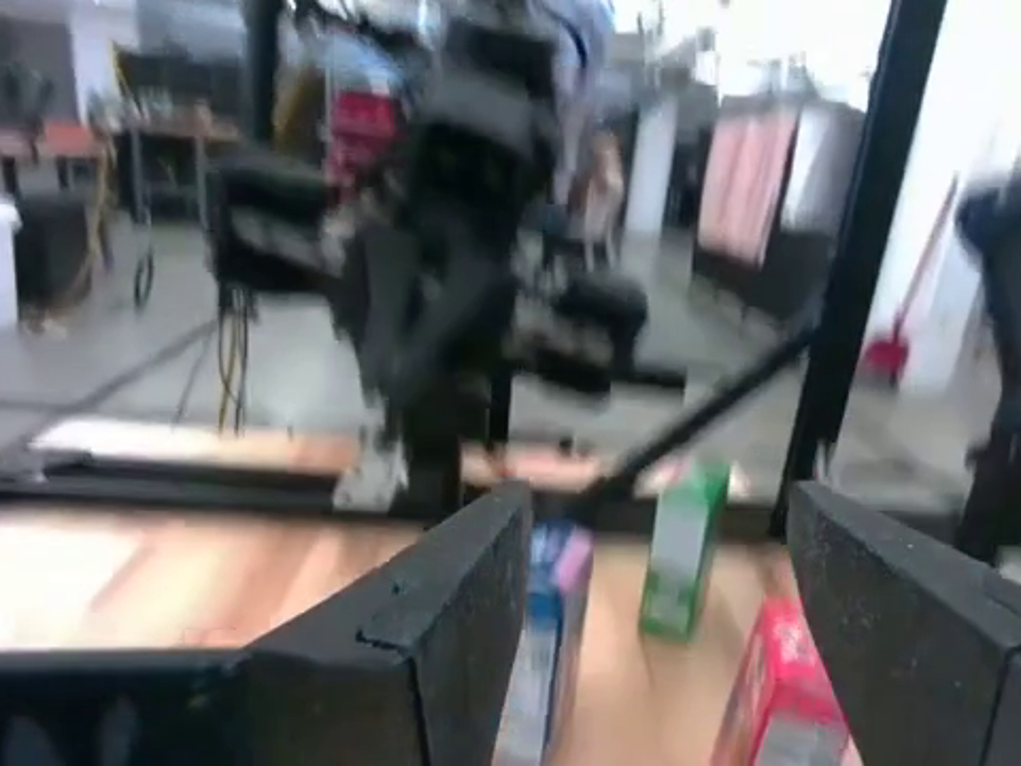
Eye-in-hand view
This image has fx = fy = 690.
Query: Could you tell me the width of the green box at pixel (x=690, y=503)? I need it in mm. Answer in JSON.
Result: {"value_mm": 46}
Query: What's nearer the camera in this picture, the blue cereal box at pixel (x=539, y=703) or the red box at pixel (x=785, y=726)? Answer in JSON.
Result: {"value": "red box"}
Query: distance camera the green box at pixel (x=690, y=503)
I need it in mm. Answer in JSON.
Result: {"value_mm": 504}
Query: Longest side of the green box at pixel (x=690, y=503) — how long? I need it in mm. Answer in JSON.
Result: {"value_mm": 139}
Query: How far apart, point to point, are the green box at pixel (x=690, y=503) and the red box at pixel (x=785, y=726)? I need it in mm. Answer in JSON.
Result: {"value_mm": 197}
